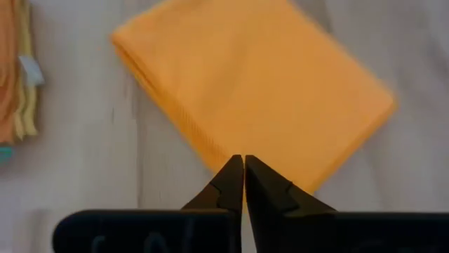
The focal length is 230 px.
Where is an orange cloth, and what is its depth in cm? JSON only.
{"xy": [262, 91], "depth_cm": 18.1}
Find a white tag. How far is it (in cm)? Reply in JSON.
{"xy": [35, 76], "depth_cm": 18.7}
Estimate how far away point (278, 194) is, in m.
0.07
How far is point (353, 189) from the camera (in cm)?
17.7
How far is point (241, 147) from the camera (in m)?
0.17
